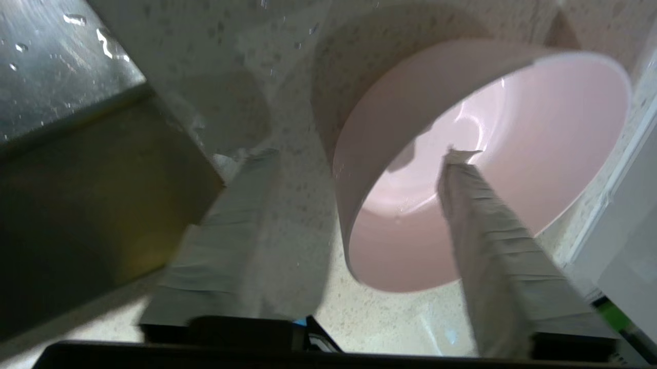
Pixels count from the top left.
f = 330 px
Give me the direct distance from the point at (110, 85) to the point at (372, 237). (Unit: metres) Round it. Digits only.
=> 0.27
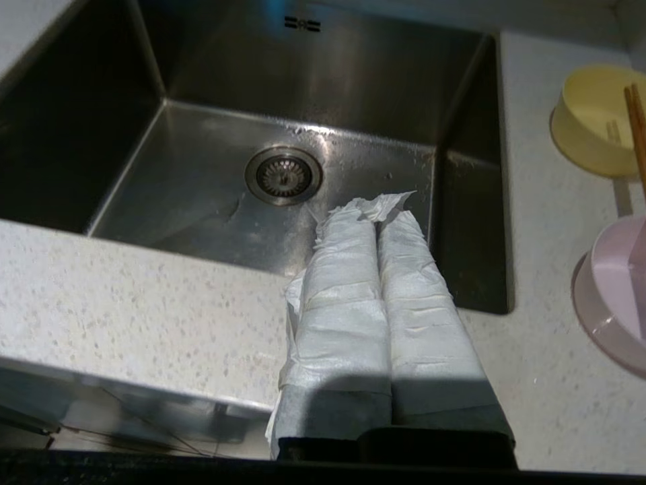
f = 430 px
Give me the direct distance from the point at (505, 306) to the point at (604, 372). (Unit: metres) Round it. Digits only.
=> 0.08
